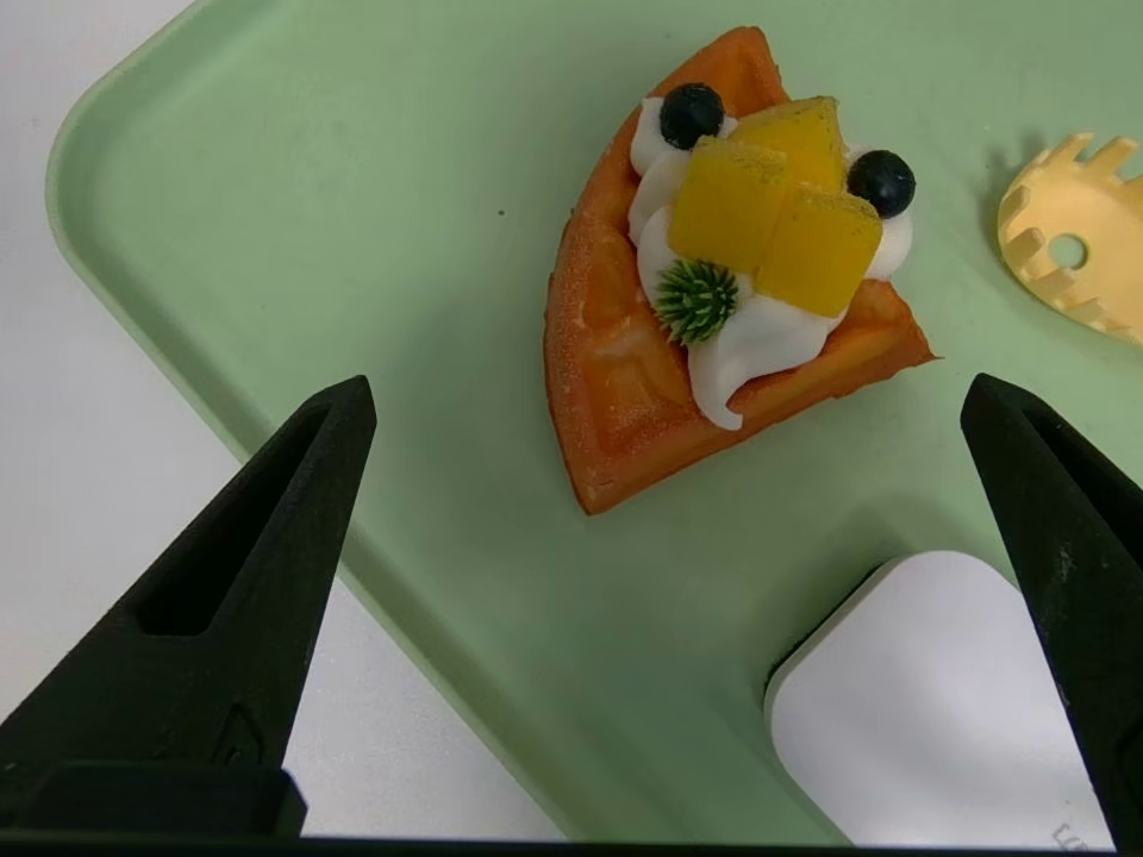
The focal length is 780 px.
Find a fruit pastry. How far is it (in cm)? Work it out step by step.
Location: (728, 313)
Edges: (545, 327), (902, 161)
Apparent size = sqrt((902 - 545)^2 + (327 - 161)^2) = 394 px
Physical size: about 7.7 cm
Depth = focal length * physical size / apparent size = 780 * 7.7 / 394 = 15.2 cm
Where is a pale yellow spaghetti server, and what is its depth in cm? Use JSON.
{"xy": [1141, 289], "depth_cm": 18.1}
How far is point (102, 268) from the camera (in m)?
0.193
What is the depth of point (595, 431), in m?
0.156
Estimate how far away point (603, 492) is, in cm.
16.0
